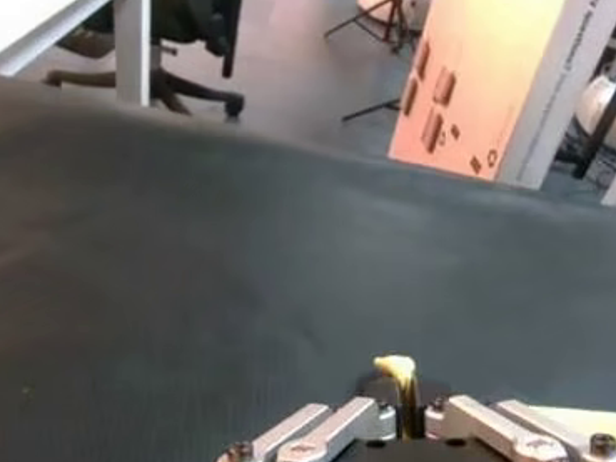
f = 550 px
What's nearer the camera in this picture, point (201,35) or point (593,144)?
A) point (201,35) B) point (593,144)
Answer: A)
I'd like the distance from the camera to point (476,229).
A) 0.17 m B) 0.33 m C) 0.04 m D) 0.08 m
Answer: B)
distance camera point (489,44)
A) 0.53 m B) 1.14 m
Answer: B)
closer one? point (348,9) / point (99,426)
A) point (348,9) B) point (99,426)
Answer: B)
